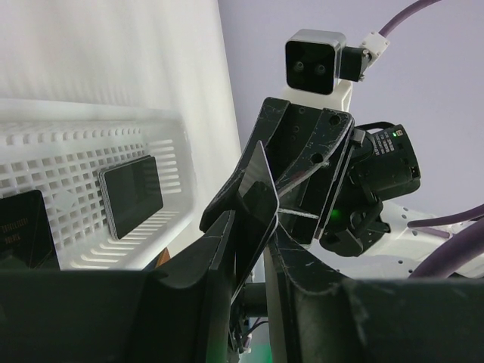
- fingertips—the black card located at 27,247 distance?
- 11.9 cm.
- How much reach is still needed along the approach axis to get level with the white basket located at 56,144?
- 5.6 cm.
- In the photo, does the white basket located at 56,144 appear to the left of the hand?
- Yes.
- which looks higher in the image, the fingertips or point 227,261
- The fingertips.
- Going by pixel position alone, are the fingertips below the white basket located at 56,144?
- Yes.
